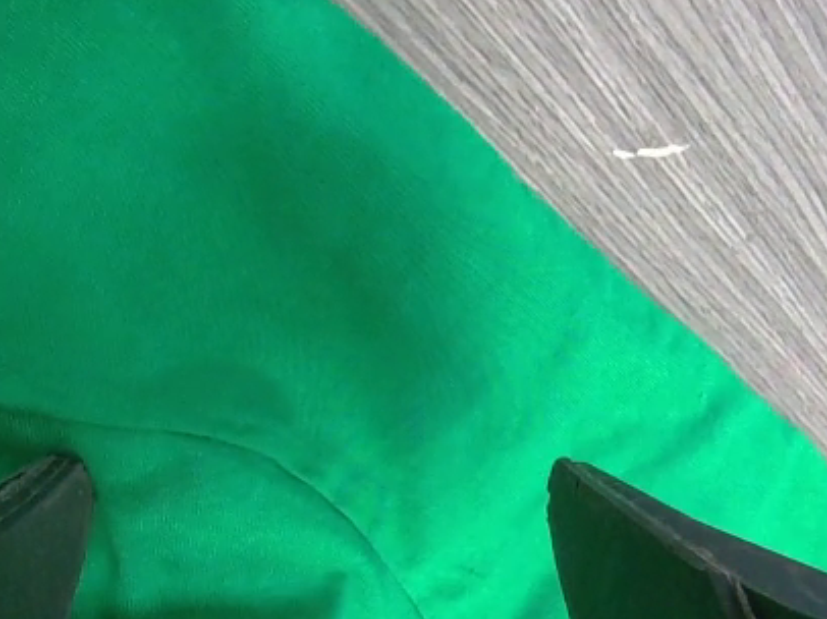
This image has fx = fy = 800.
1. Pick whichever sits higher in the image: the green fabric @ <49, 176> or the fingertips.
The green fabric @ <49, 176>
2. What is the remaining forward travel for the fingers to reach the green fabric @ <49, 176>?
~2.8 centimeters
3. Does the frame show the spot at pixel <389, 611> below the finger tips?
Yes
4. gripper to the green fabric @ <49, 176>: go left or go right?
Left
